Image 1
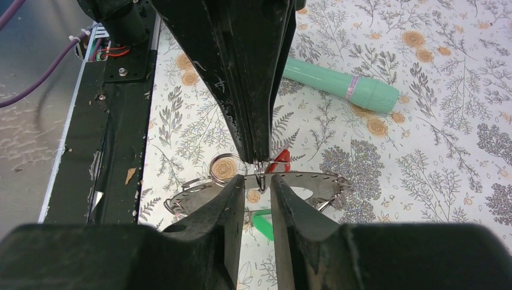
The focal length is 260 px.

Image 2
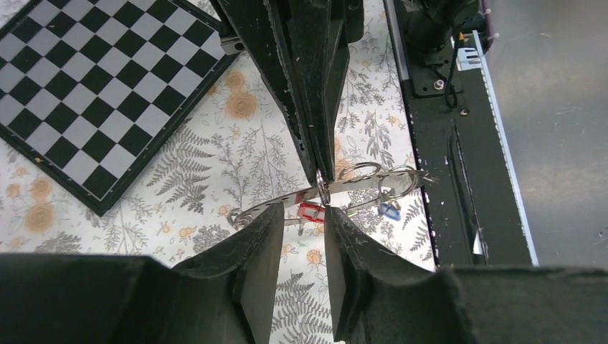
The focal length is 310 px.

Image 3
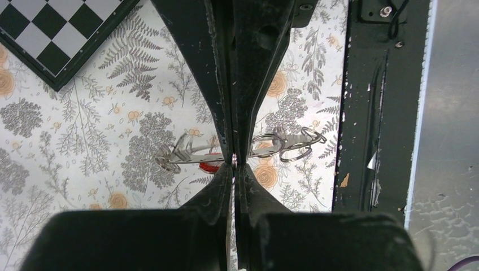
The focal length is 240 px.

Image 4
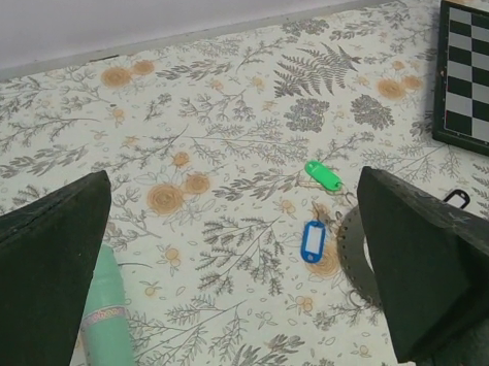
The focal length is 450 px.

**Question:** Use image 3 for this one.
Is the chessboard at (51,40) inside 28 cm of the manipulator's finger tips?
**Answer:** no

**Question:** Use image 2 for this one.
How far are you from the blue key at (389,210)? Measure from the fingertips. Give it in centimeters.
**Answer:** 29.0 cm

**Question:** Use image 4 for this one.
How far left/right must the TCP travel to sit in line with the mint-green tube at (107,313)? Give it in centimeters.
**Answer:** 11.1 cm left

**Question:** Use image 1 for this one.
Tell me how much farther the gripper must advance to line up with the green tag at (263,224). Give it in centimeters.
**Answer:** 5.6 cm

